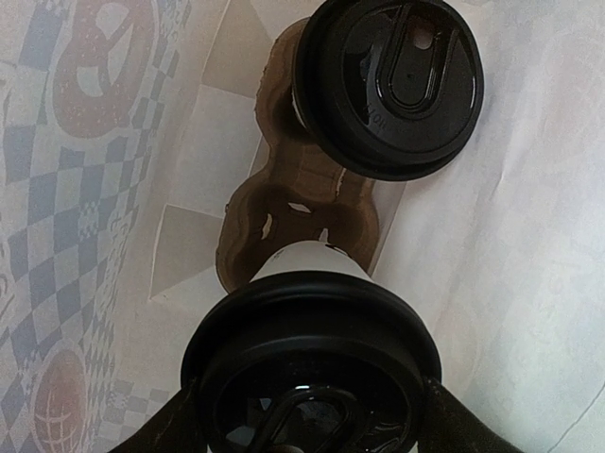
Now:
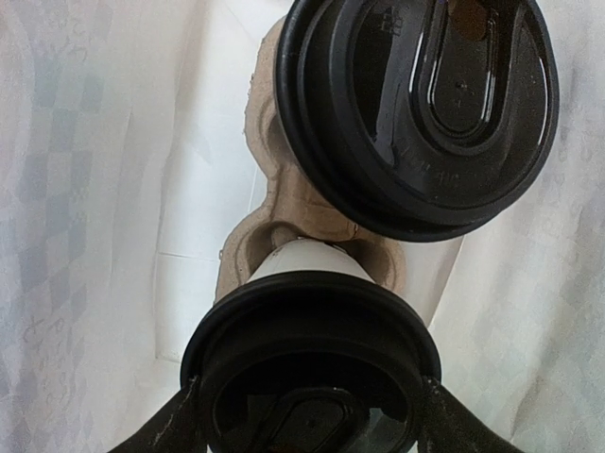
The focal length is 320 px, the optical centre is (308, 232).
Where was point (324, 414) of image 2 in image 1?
on the gripper
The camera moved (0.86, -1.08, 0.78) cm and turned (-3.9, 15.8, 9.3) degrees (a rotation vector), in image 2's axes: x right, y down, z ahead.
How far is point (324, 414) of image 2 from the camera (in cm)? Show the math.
Same point in image 1: it moves with the camera, so can't triangulate
Depth ≈ 7.5 cm
